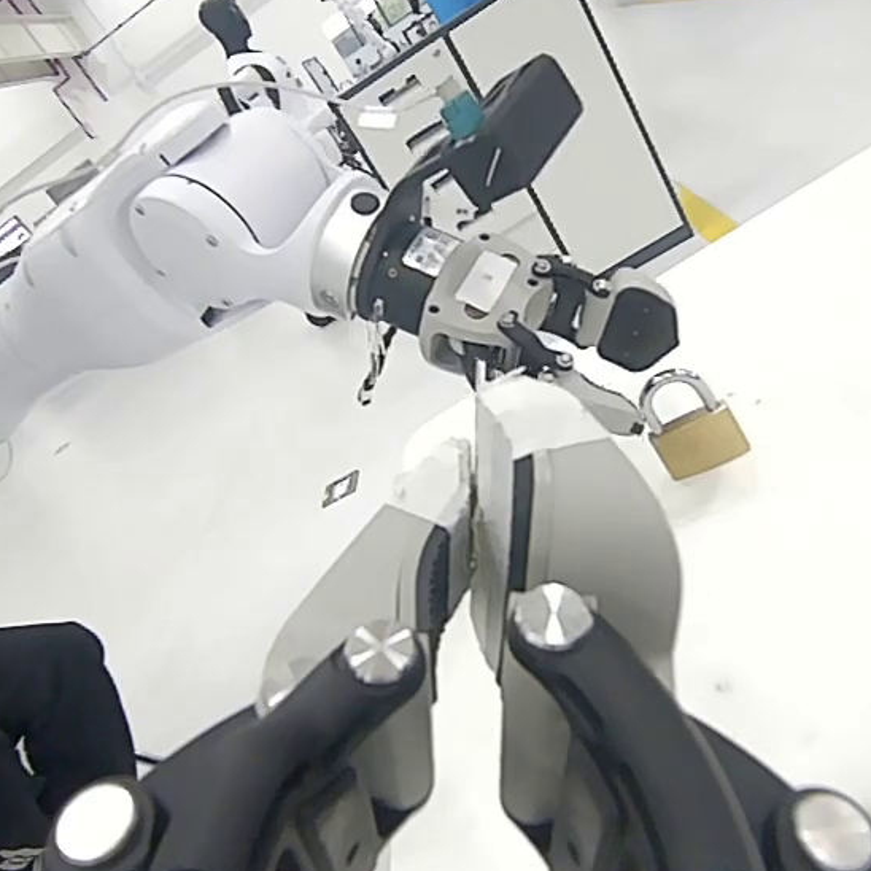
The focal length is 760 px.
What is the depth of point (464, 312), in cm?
38.2
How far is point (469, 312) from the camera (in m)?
0.382
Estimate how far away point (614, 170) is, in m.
1.957
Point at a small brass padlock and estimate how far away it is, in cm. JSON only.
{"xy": [700, 441], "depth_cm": 39.9}
